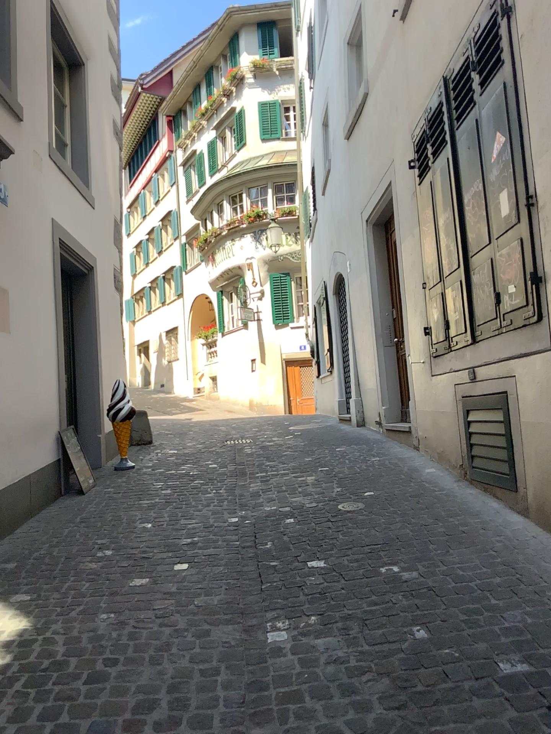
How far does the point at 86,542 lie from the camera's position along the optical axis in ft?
12.9

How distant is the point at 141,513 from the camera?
453cm

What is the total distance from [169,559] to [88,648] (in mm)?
1028

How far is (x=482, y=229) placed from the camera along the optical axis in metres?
4.06

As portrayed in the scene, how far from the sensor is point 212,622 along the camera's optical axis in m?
2.74

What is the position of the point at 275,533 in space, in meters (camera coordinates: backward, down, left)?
(-3.93, 1.08, 0.01)

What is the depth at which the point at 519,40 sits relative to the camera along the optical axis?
3.25m

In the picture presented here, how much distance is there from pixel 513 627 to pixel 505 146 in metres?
2.61

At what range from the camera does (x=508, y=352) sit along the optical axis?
3.76 metres

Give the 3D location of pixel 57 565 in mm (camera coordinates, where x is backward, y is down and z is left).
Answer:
(-3553, 1163, 1274)

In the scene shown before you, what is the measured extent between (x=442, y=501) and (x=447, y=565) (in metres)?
1.11

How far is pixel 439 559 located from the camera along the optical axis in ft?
10.6

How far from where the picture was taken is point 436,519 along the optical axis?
3885 millimetres

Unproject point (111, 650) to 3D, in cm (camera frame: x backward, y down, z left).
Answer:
(-252, 118, 68)

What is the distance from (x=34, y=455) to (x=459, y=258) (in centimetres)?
360

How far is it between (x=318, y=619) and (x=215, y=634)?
1.50ft

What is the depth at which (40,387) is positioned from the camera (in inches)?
195

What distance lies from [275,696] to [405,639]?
23.7 inches
